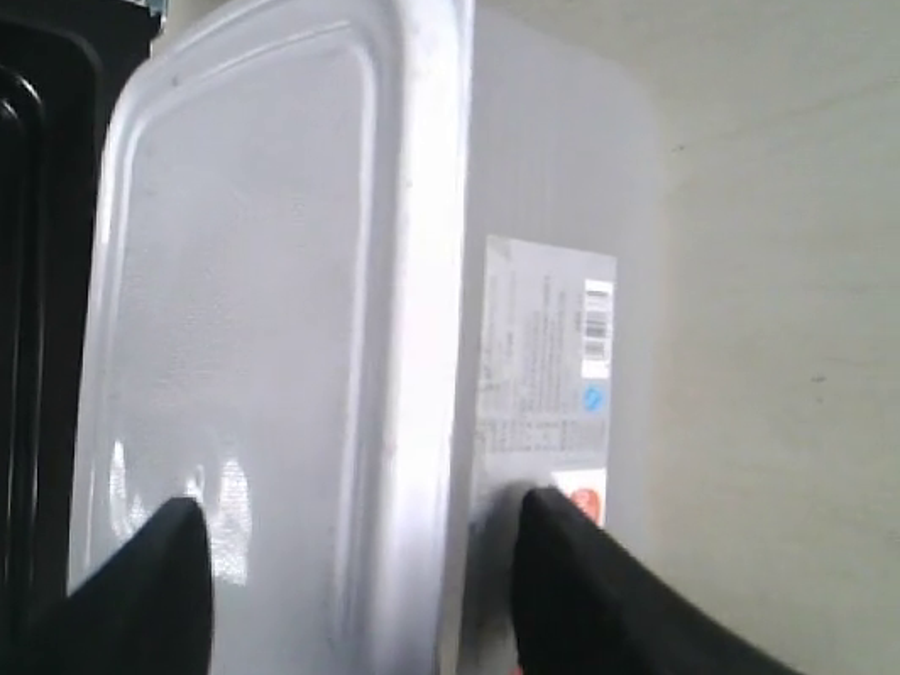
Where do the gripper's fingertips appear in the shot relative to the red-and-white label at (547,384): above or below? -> below
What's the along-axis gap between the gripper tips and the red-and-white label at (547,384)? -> 0.021 m
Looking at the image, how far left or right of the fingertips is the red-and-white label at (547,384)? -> 0.029 m to the right
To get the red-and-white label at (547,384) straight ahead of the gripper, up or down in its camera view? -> up
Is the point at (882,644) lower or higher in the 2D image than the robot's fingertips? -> lower
